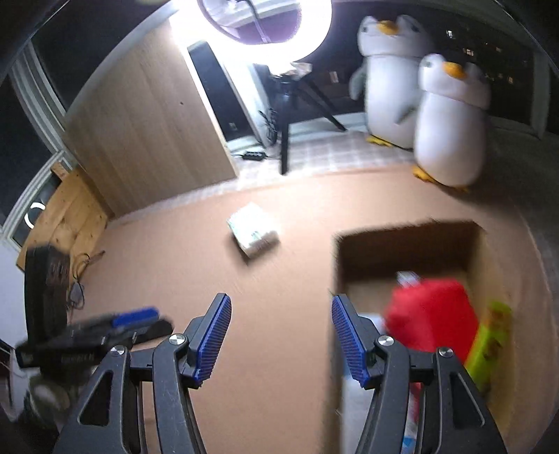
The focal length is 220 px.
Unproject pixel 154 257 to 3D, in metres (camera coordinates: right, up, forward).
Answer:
(-0.265, -0.032, 0.399)

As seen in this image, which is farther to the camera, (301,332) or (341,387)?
(301,332)

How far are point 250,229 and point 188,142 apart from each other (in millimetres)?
274

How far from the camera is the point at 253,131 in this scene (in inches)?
18.84

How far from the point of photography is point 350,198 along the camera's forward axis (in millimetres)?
313

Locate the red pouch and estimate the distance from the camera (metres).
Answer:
(431, 317), 0.136 metres

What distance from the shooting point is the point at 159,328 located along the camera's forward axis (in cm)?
16.6

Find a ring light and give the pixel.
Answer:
(262, 21)

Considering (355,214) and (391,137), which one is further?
(391,137)

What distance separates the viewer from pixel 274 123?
16.17 inches

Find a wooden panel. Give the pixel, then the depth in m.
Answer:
(154, 129), 0.385 m

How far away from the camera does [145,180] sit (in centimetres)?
49.9

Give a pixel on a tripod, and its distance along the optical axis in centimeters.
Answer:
[286,115], 34.6 centimeters

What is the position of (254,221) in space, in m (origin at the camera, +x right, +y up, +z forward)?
(-0.037, 0.030, 0.310)

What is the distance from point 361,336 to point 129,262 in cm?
52.8

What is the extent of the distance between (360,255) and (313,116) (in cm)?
39.7

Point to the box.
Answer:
(484,258)

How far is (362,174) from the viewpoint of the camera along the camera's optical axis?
33.3cm

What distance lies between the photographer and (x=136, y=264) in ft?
1.351

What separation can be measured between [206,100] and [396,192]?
387mm

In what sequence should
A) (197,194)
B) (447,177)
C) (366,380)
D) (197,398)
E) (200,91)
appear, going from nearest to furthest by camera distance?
(366,380) → (197,398) → (447,177) → (200,91) → (197,194)

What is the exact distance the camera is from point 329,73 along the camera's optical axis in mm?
361
